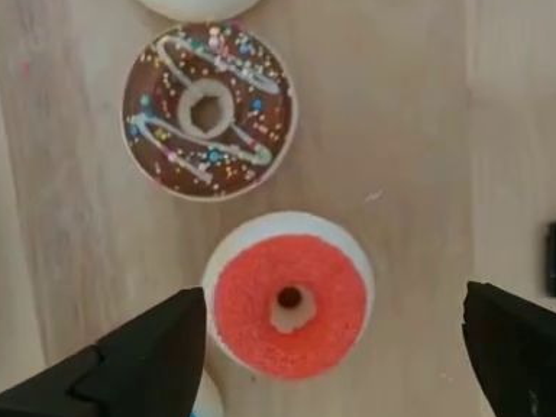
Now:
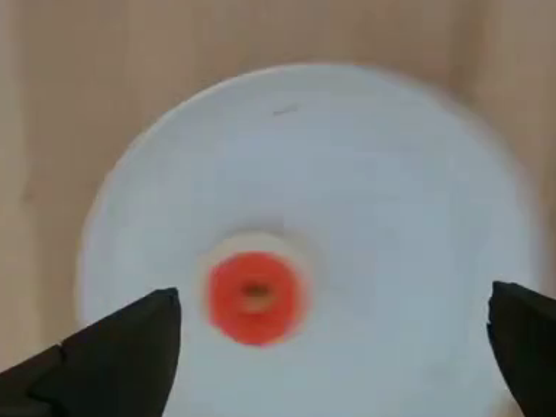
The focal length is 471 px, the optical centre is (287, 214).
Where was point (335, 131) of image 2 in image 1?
out of view
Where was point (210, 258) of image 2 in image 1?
out of view
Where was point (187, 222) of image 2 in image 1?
out of view
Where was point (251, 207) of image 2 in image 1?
out of view
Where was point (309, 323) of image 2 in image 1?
out of view
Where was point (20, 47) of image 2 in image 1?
out of view
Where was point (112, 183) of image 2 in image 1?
out of view
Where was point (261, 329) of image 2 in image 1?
out of view
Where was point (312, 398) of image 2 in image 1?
out of view
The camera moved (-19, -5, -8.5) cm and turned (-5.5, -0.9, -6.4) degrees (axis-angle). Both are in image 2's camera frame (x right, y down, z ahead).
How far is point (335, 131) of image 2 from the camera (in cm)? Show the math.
Match in image 1: out of view, so can't triangulate
Depth ≈ 19.7 cm
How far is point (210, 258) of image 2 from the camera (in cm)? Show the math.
Match in image 1: out of view, so can't triangulate
Depth ≈ 20.7 cm
